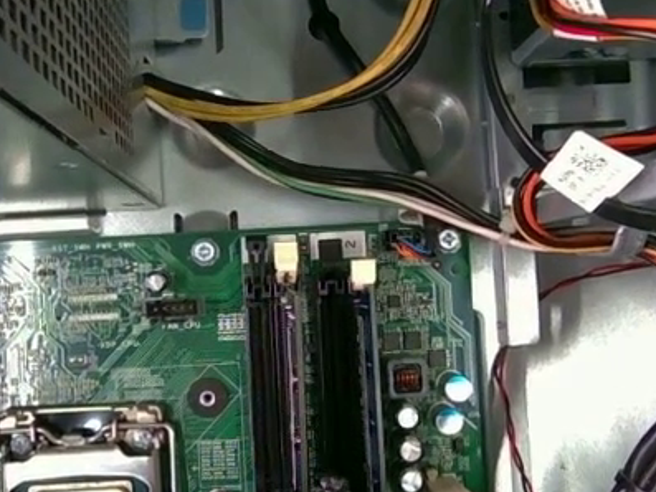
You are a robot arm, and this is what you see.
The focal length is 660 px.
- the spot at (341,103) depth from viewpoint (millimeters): 166
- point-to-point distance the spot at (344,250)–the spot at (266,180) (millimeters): 34
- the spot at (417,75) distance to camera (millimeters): 214
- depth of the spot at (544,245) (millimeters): 184
